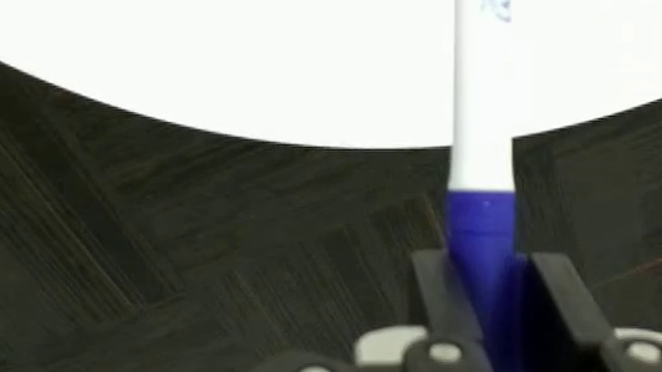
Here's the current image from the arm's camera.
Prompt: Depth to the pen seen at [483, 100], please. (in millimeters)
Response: 164 mm.

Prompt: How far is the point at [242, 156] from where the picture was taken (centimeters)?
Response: 133.6 cm.

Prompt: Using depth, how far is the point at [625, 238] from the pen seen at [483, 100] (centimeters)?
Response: 156.7 cm.

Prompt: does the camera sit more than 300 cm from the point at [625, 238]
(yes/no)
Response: No.

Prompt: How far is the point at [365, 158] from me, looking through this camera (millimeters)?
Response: 1385 mm.

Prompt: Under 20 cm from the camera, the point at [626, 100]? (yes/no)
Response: No.

